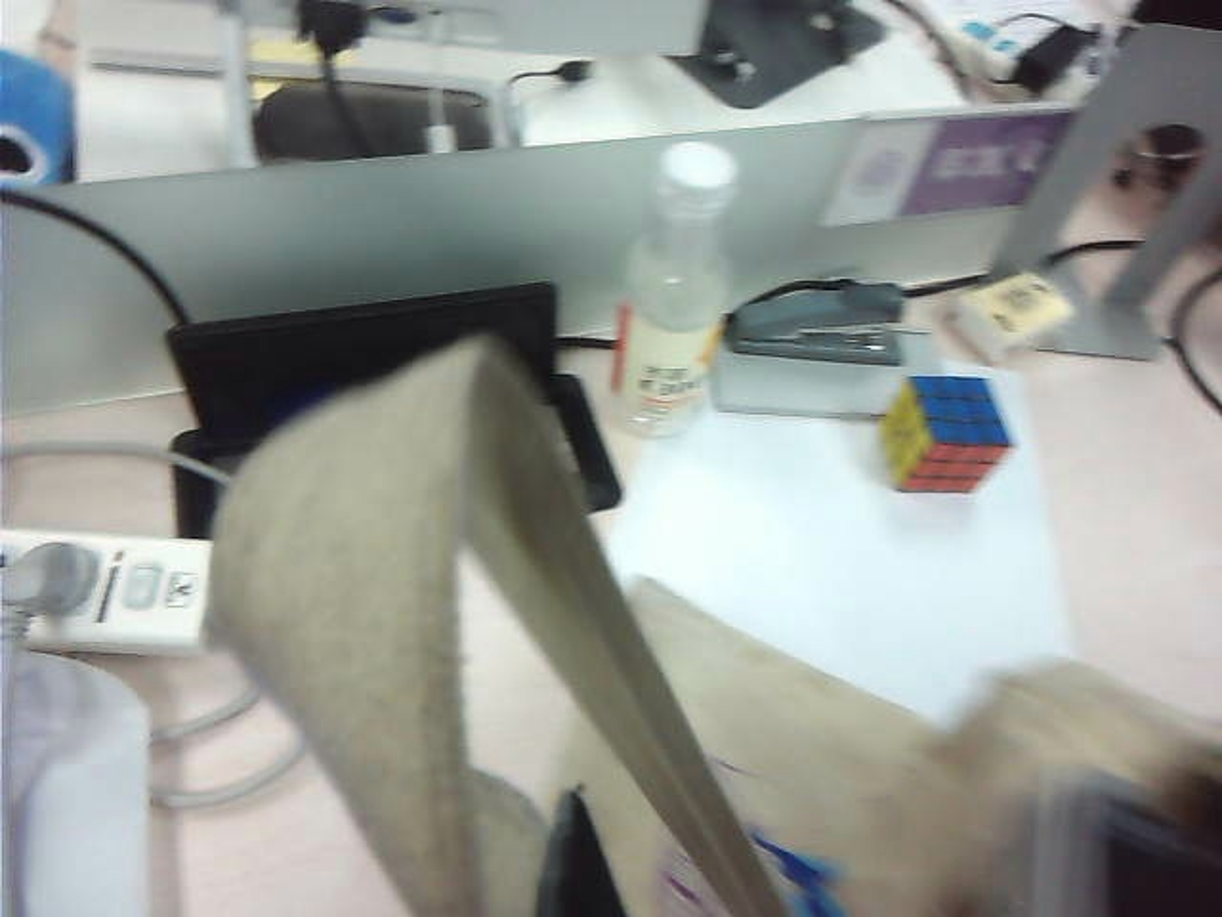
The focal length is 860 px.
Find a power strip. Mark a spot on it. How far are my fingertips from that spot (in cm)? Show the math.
Where the fingertips would meet: pixel (542, 808), depth ≈ 9.5 cm
Power strip: pixel (146, 602), depth ≈ 43.9 cm
Ahead = object depth − fingertip depth = 43.9 − 9.5 = 34.4 cm
Right of the fingertips ≈ -23.3 cm
Down from the fingertips ≈ 3.4 cm
Straight-line distance = √(ahead² + right² + down²) = √(34.4² + (-23.3)² + 3.4²) = 41.7 cm
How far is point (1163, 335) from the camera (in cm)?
72.7
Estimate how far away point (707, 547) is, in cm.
55.2
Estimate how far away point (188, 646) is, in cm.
43.7
